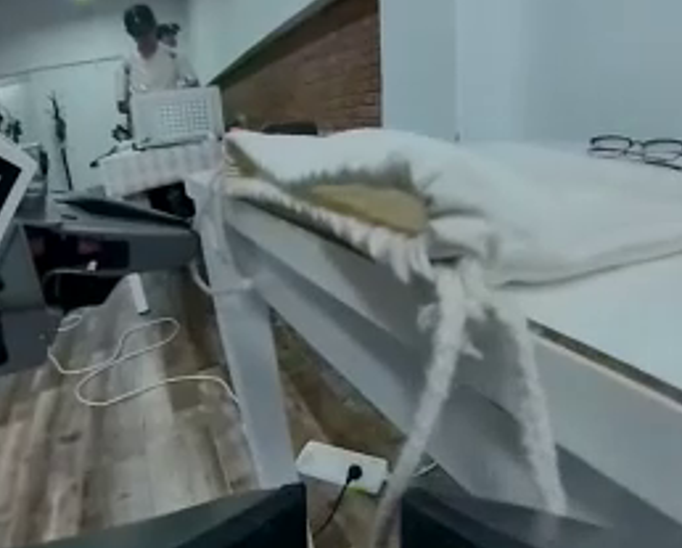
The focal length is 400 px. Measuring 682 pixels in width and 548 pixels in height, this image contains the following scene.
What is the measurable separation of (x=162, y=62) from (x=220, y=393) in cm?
201.3

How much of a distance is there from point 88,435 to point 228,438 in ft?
1.589

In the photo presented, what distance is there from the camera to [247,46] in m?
2.918

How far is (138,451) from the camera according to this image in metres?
1.051

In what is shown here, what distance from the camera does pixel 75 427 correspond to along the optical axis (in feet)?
3.744

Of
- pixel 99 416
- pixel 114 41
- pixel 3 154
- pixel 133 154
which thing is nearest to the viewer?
pixel 3 154

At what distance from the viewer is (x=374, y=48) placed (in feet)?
5.621

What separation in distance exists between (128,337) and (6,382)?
22.68 inches

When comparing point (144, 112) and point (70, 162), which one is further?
point (70, 162)

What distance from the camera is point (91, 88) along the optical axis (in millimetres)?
4599

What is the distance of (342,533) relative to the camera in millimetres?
787

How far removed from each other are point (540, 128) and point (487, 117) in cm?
16.0

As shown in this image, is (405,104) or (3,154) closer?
(3,154)

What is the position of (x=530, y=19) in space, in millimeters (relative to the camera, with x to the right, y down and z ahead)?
(539, -736, 971)

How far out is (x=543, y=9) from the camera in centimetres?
92.3

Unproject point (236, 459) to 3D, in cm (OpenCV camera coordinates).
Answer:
(-29.2, 51.2, 102.3)

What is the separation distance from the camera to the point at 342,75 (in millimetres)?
2036
